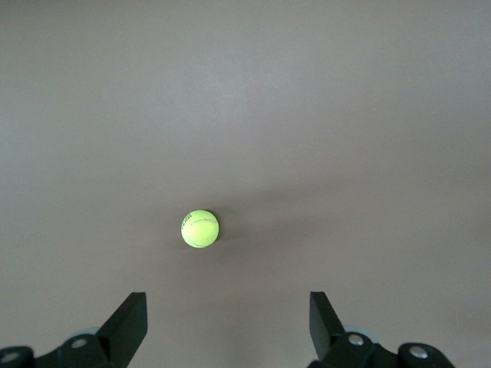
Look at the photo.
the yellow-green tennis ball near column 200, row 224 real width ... 6.3 centimeters
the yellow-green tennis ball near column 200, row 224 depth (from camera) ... 50.1 centimeters
